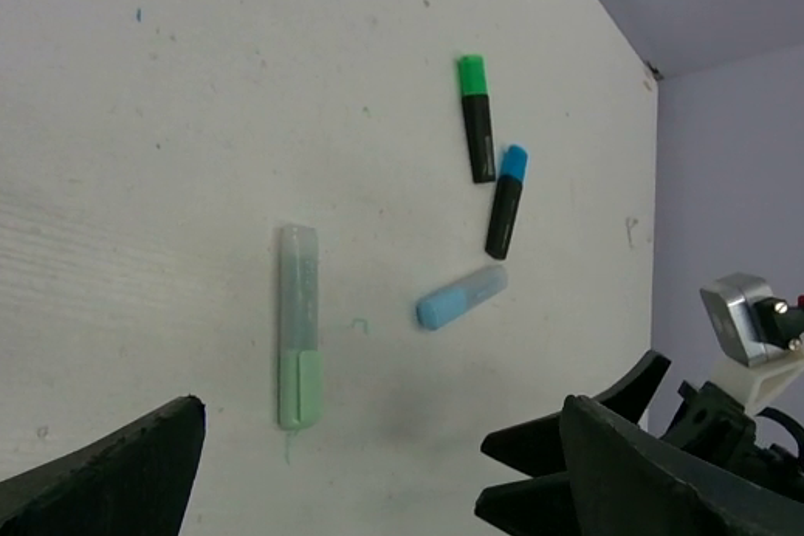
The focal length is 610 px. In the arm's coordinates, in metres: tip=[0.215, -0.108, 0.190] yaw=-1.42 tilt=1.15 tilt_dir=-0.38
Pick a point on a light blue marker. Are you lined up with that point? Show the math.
Light blue marker: at (453, 301)
Where the gripper would land if lowered vertically: (86, 378)
Gap right in the image ~ 0.252 m
Gap up in the image ~ 0.051 m
Image right, in the arm's axes = (cos(yaw), sin(yaw)) = (cos(-1.42), sin(-1.42)) = (0.150, -0.989)
Image up, in the arm's axes = (-sin(yaw), cos(yaw)) = (0.989, 0.150)
Move = gap right * image right + gap up * image up = 0.252 * (0.150, -0.989) + 0.051 * (0.989, 0.150) = (0.088, -0.242) m
Goal = tip + move = (0.215, -0.108) + (0.088, -0.242) = (0.303, -0.350) m
Distance to move = sqrt(0.088**2 + (-0.242)**2) = 0.258 m
Lined up (within 0.02 m)? 0.258 >= 0.02, so no
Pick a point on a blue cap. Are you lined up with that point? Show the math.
Blue cap: at (515, 158)
Where the gripper would land if lowered vertically: (86, 378)
Gap right in the image ~ 0.348 m
Gap up in the image ~ 0.185 m
Image right, in the arm's axes = (cos(yaw), sin(yaw)) = (cos(-1.42), sin(-1.42)) = (0.150, -0.989)
Image up, in the arm's axes = (-sin(yaw), cos(yaw)) = (0.989, 0.150)
Move = gap right * image right + gap up * image up = 0.348 * (0.150, -0.989) + 0.185 * (0.989, 0.150) = (0.235, -0.316) m
Goal = tip + move = (0.215, -0.108) + (0.235, -0.316) = (0.450, -0.424) m
Distance to move = sqrt(0.235**2 + (-0.316)**2) = 0.394 m
Lined up (within 0.02 m)? 0.394 >= 0.02, so no
